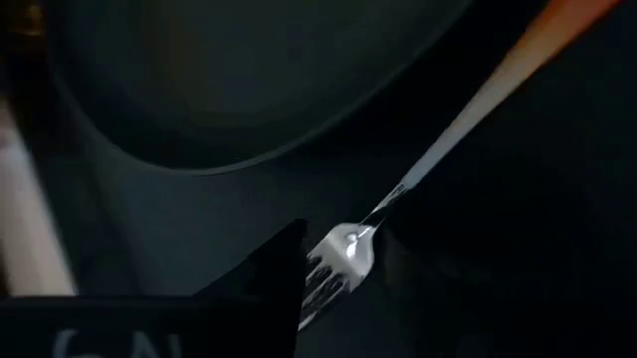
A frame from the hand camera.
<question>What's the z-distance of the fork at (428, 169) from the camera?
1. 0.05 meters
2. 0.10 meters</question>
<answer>2</answer>
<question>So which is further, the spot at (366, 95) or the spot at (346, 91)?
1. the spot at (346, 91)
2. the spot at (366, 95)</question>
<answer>1</answer>
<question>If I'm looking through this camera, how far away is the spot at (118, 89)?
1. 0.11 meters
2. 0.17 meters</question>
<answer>2</answer>
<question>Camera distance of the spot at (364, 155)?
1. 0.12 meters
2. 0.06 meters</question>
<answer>1</answer>
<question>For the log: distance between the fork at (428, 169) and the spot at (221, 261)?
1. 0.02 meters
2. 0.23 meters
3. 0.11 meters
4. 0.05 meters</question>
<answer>3</answer>
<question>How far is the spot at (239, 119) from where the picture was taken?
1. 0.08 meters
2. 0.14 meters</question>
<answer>2</answer>
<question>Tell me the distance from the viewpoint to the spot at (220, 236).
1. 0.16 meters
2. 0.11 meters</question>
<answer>1</answer>
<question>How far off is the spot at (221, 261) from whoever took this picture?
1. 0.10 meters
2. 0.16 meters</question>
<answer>2</answer>
